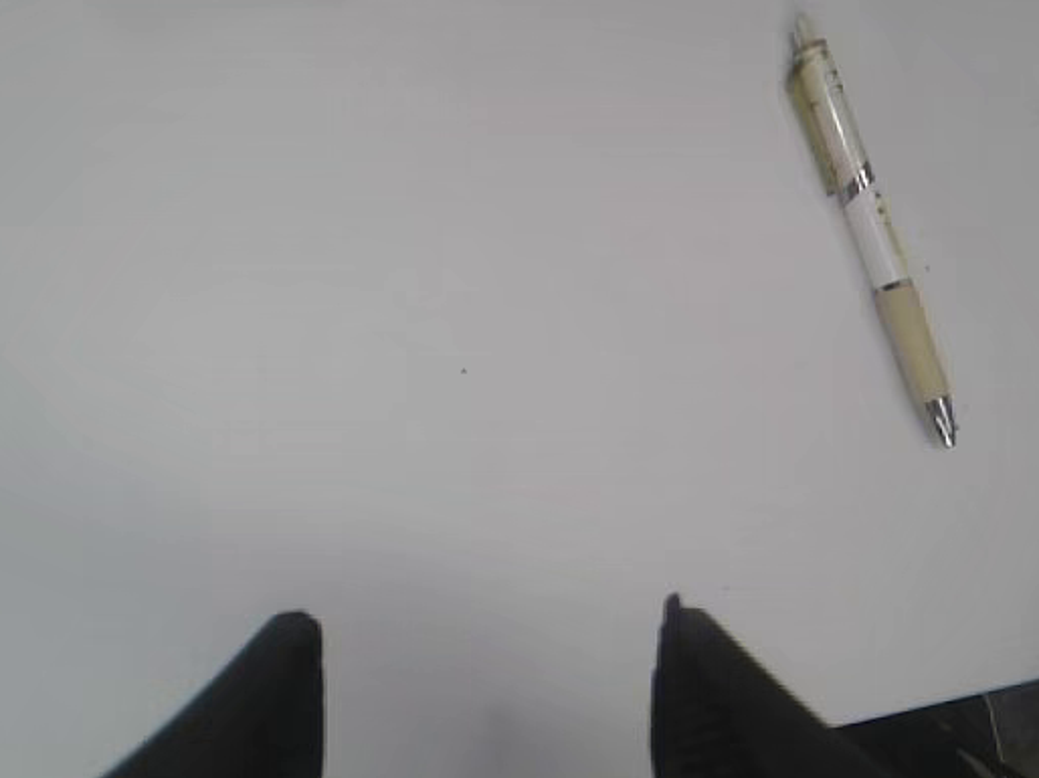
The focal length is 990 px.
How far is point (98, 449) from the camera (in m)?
0.300
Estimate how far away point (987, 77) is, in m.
0.339
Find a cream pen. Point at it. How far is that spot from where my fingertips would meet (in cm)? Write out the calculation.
Where the fingertips would meet: at (490, 681), depth: about 12.0 cm
Cream pen: at (870, 221), depth: about 32.1 cm
Ahead = object depth - fingertip depth = 32.1 - 12.0 = 20.1 cm
Right of the fingertips: about 12.5 cm
Down from the fingertips: about -9.5 cm
Total distance = sqrt(ahead^2 + right^2 + down^2) = sqrt(20.1^2 + 12.5^2 + (-9.5)^2) = 25.5 cm
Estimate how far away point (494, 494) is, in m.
0.310
